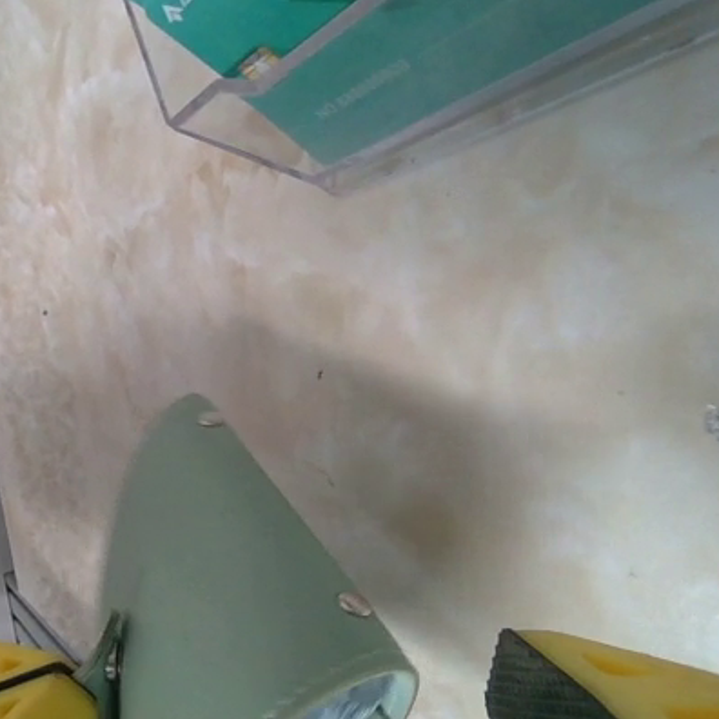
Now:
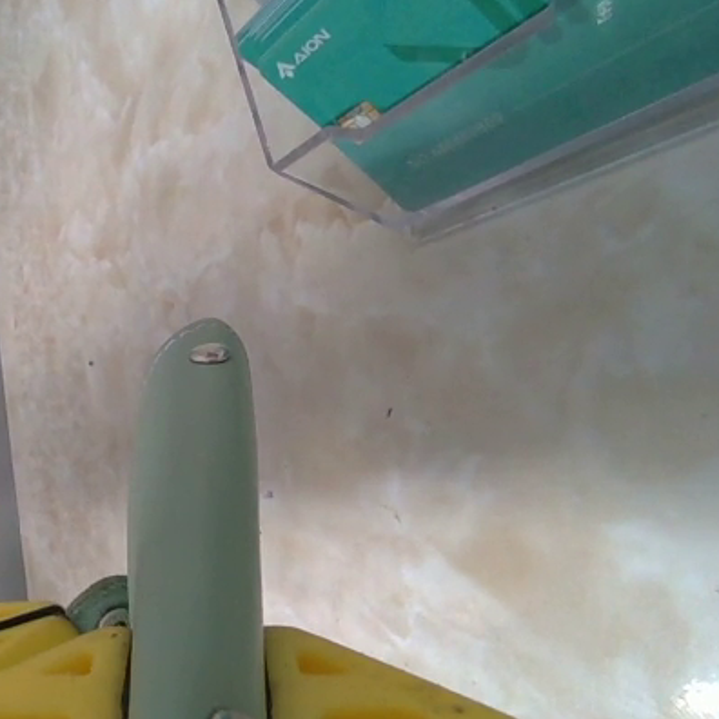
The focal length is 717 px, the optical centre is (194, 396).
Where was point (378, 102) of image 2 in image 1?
[276, 47]
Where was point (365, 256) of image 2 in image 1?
[291, 208]
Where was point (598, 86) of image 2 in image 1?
[505, 27]
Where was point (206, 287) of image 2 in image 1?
[143, 237]
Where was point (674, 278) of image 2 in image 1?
[592, 242]
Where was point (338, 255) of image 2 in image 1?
[265, 206]
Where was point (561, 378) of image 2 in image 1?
[482, 346]
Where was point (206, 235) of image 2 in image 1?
[140, 181]
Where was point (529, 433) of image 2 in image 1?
[452, 402]
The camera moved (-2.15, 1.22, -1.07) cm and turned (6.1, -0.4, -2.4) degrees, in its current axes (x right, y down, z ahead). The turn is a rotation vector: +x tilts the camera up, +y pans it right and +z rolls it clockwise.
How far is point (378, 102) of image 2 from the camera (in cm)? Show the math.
Same point in image 1: (276, 47)
Lens distortion: small
Without the rotation = (276, 47) rotated by (-6.1, 0.4, 2.4) degrees = (290, 140)
Disparity in x = 290 - 378 = -88 px
Pixels from centre = 290 - 194 = 96 px
Depth = (focal length · move right - pixels from centre · move ahead) / disparity = (717 · (-2.15) - 96 · (-1.07)) / (-88) = (-1541.55 - (-102.72)) / (-88) = -1438.83 / (-88) = 16.4 cm
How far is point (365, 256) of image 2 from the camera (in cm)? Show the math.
Same point in image 1: (291, 208)
Lens distortion: small
Without the rotation = (291, 208) rotated by (-6.1, 0.4, 2.4) degrees = (300, 292)
Disparity in x = 300 - 365 = -65 px
Pixels from centre = 300 - 194 = 106 px
Depth = (focal length · move right - pixels from centre · move ahead) / disparity = (717 · (-2.15) - 106 · (-1.07)) / (-65) = (-1541.55 - (-113.42)) / (-65) = -1428.13 / (-65) = 22.0 cm
